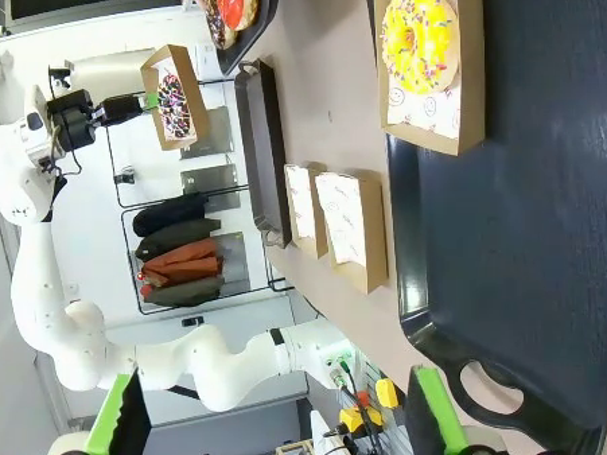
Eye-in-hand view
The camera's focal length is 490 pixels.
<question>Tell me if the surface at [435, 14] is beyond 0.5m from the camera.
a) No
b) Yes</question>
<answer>a)</answer>
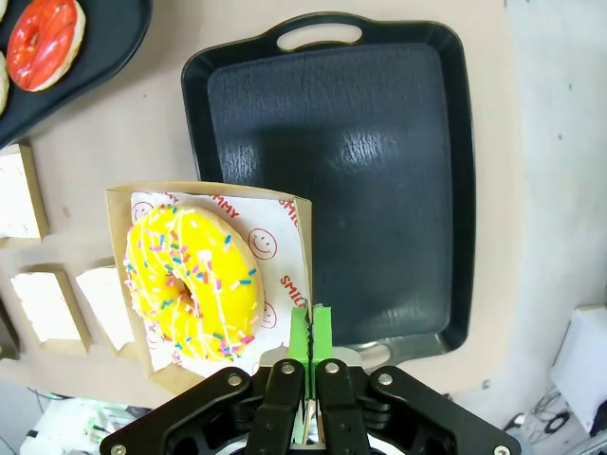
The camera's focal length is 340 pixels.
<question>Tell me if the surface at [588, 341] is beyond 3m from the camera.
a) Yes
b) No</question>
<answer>b)</answer>
